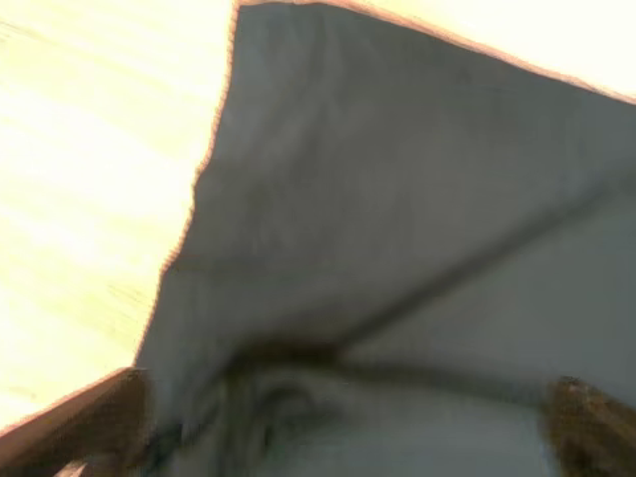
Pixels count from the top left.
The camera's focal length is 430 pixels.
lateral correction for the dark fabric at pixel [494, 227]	Right
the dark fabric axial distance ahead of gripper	15.1cm
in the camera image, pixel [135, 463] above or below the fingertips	Below
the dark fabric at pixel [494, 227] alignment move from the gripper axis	Right: 8.2cm; down: 2.8cm
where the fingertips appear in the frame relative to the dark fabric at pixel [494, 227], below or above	Below
